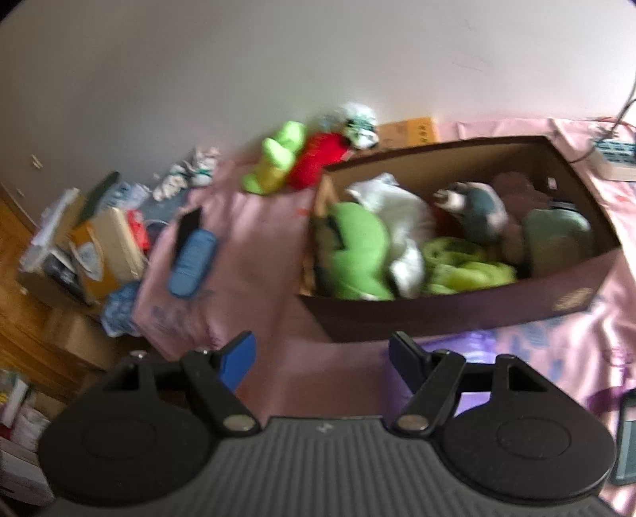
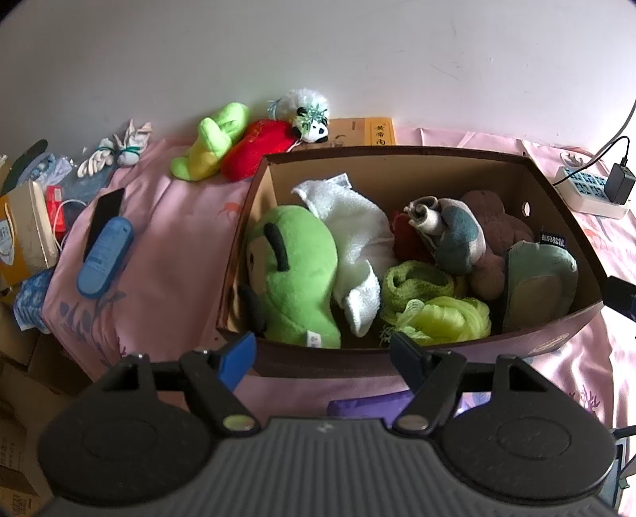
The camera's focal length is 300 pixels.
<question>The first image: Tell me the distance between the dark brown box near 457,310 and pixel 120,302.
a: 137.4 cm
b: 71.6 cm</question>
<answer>b</answer>
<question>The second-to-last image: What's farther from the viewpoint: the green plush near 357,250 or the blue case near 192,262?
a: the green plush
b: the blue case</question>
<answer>b</answer>
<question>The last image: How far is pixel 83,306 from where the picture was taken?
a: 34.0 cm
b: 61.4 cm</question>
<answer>a</answer>
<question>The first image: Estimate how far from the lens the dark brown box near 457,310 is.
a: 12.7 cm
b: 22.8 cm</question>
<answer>b</answer>
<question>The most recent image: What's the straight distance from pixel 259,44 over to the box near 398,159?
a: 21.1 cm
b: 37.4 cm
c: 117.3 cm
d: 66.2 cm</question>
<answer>b</answer>
